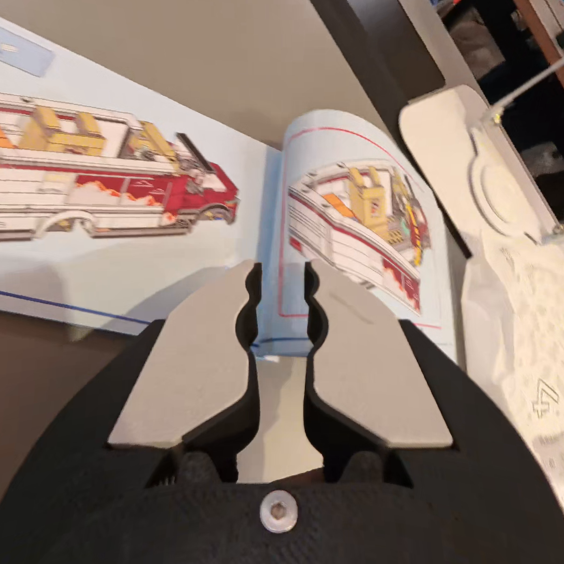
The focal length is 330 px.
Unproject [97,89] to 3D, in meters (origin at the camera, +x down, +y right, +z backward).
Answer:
(-0.094, -0.089, -0.162)

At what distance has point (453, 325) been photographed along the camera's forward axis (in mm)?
246

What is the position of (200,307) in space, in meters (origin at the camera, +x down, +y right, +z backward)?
(0.008, -0.025, -0.100)

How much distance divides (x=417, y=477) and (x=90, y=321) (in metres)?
0.13

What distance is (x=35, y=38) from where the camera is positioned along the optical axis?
0.509ft

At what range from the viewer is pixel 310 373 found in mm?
78

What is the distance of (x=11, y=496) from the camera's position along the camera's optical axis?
0.06 meters

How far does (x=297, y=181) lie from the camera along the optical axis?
163 millimetres

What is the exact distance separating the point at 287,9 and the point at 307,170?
17.1 centimetres

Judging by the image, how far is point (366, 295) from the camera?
0.343ft

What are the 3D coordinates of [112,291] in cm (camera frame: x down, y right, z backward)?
(0.4, -7.3, -14.2)

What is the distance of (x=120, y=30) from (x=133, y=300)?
150 millimetres

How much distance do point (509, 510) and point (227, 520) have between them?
0.05 meters

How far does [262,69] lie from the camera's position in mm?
221

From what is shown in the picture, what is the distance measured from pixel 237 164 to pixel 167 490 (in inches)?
6.67

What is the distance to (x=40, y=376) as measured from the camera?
0.13 metres

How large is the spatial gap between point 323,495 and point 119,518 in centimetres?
3.1

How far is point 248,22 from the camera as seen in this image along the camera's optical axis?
0.23m
